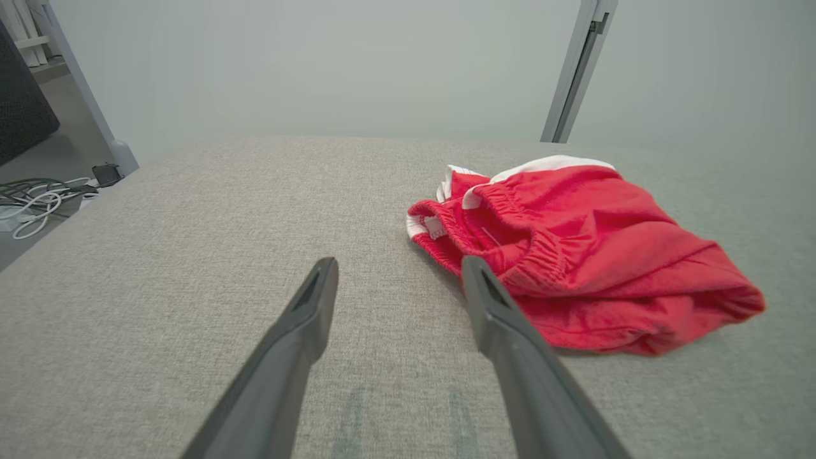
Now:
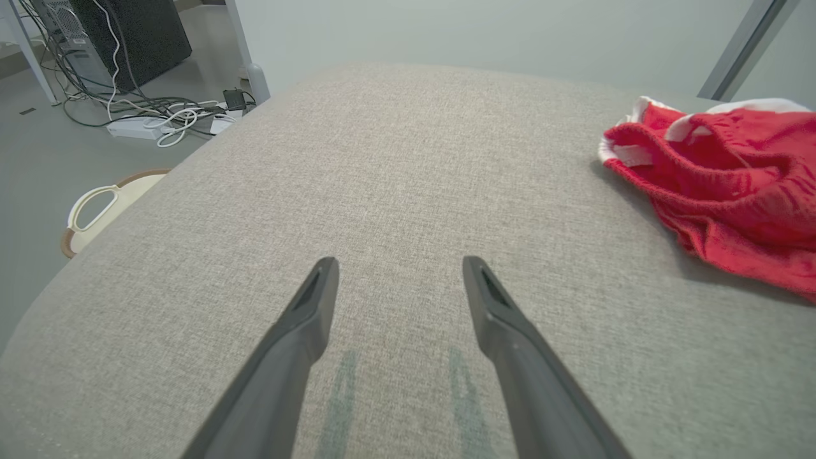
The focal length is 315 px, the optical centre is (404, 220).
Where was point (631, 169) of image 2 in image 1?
[434, 243]
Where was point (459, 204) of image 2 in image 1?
[264, 309]
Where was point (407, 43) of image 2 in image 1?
[278, 109]
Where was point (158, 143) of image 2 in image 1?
[14, 234]
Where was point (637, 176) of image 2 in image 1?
[436, 250]
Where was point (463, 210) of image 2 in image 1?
[267, 315]
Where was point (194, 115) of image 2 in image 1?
[57, 197]
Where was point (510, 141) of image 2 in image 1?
[337, 221]
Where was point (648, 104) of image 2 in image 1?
[453, 173]
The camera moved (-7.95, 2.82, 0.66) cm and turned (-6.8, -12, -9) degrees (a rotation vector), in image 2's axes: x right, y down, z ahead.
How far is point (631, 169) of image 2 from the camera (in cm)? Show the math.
In image 1: (434, 243)
Lens distortion: small
Corrected for the turn = (434, 243) rotated by (6.8, 12, 9) degrees = (501, 216)
Disparity in x = 501 - 631 = -130 px
Pixels from centre = 501 - 404 = 97 px
Depth = (focal length × move right - pixels from centre × move ahead) / disparity = (315 × (-7.95) - 97 × 0.66) / (-130) = (-2504.25 - 64.02) / (-130) = -2568.27 / (-130) = 19.8 cm
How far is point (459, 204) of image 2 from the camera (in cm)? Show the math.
In image 1: (264, 309)
Lens distortion: small
Corrected for the turn = (264, 309) rotated by (6.8, 12, 9) degrees = (331, 249)
Disparity in x = 331 - 459 = -128 px
Pixels from centre = 331 - 404 = -73 px
Depth = (focal length × move right - pixels from centre × move ahead) / disparity = (315 × (-7.95) - (-73) × 0.66) / (-128) = (-2504.25 - (-48.18)) / (-128) = -2456.07 / (-128) = 19.2 cm
